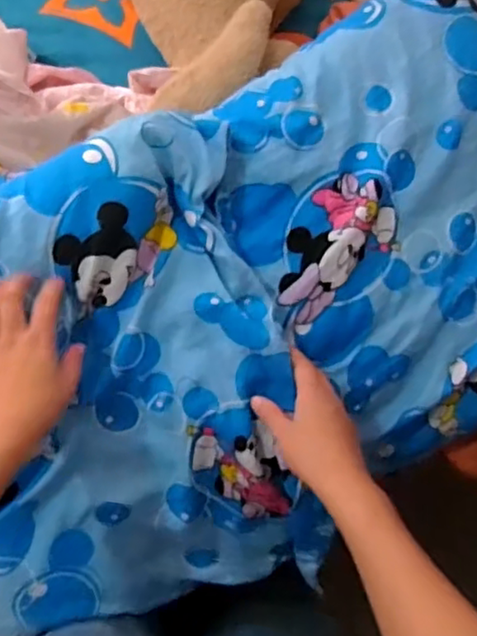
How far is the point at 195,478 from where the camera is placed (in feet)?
2.090

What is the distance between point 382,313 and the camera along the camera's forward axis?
674 mm

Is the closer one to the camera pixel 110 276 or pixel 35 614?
pixel 110 276

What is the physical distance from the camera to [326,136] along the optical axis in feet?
2.172

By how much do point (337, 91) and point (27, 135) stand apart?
0.363m

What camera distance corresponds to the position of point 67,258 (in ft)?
1.884

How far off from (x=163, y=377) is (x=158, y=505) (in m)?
0.126

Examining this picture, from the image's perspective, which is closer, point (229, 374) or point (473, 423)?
point (229, 374)

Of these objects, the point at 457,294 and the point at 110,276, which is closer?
the point at 110,276

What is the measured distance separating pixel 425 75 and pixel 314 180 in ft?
0.594

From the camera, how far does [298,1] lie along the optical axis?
86.8 cm

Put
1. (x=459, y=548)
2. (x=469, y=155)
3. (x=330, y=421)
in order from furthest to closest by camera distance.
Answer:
1. (x=459, y=548)
2. (x=469, y=155)
3. (x=330, y=421)

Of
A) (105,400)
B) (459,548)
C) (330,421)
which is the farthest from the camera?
(459,548)

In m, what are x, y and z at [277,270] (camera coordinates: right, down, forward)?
(0.040, -0.051, 0.657)

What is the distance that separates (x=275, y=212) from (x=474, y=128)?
24.8cm

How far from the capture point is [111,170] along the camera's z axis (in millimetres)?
561

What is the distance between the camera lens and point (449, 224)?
2.268ft

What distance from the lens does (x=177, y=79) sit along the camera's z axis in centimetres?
70.9

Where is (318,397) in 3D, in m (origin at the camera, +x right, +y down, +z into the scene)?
(0.067, 0.064, 0.572)

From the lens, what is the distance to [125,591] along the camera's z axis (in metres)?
0.685

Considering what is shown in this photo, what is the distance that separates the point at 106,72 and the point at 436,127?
468 millimetres

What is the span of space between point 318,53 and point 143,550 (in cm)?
55.0

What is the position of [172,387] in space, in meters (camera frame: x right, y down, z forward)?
(-0.063, 0.062, 0.614)
